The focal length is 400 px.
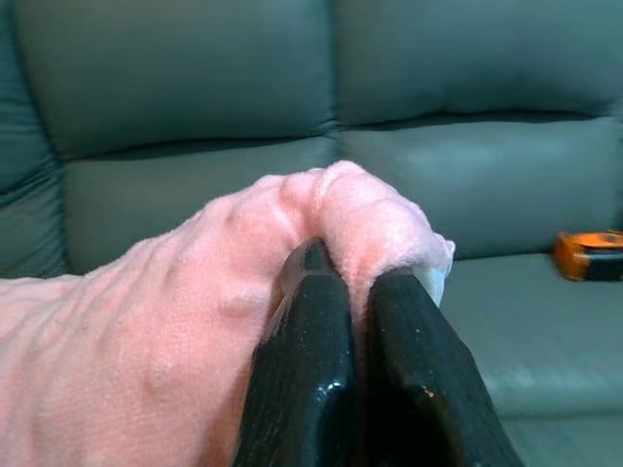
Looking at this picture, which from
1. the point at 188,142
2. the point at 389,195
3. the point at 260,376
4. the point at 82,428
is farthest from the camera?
the point at 188,142

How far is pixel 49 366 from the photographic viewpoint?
9.7 centimetres

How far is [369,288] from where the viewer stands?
7.4 centimetres

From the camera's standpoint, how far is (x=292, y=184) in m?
0.12

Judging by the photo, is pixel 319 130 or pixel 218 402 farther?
pixel 319 130

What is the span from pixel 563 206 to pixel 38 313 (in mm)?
896

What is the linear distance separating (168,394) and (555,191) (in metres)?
0.88

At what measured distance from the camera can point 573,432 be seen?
463 mm

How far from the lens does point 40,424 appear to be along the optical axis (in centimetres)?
8.7

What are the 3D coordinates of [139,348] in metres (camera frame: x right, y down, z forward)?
(-0.039, 0.027, 0.089)

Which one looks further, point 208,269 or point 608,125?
point 608,125

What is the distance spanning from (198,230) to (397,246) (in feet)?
0.21

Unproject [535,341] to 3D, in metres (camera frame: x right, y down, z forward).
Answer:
(0.316, 0.159, 0.565)

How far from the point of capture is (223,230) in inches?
4.47

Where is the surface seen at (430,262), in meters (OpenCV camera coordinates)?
(0.026, 0.007, 0.087)

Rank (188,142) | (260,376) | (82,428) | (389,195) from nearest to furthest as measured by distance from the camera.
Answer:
1. (260,376)
2. (82,428)
3. (389,195)
4. (188,142)

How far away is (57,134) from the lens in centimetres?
76.2

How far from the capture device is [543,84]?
762mm

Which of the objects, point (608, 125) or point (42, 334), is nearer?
point (42, 334)

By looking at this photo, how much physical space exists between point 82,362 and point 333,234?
0.217 ft

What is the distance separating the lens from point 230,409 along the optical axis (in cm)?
7.8

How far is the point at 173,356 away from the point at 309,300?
0.124 ft

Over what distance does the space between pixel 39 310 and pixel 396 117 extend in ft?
2.45
